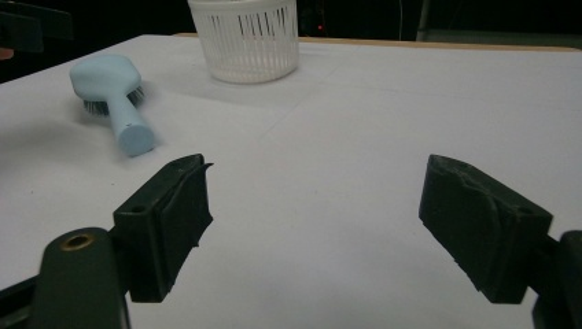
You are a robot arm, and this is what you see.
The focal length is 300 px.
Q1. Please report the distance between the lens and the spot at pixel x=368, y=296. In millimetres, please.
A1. The distance between the lens and the spot at pixel x=368, y=296 is 143 millimetres.

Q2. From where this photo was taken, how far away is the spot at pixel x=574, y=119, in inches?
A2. The distance between the lens and the spot at pixel x=574, y=119 is 9.6 inches.

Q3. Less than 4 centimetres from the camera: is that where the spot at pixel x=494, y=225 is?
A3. no

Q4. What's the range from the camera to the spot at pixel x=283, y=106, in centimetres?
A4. Seen from the camera, the spot at pixel x=283, y=106 lies at a depth of 31.5 centimetres.

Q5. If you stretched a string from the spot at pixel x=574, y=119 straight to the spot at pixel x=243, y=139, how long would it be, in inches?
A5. Taking depth into account, the spot at pixel x=574, y=119 and the spot at pixel x=243, y=139 are 10.9 inches apart.

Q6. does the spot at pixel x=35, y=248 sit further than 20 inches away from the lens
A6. no

